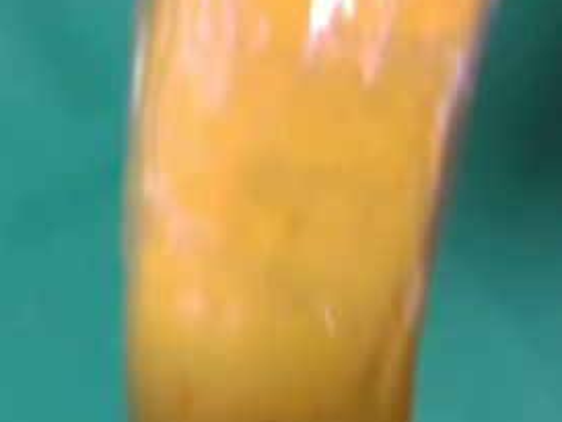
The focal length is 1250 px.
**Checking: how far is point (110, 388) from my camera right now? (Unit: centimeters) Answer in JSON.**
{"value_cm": 34.0}

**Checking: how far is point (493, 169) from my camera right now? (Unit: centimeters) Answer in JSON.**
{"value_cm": 34.7}

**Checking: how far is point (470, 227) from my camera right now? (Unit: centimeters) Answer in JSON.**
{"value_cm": 34.7}

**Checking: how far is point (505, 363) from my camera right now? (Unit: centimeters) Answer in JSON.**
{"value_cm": 34.9}

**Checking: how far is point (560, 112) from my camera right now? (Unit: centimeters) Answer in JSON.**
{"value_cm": 34.8}

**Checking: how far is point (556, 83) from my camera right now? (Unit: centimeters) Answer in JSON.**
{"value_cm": 34.8}

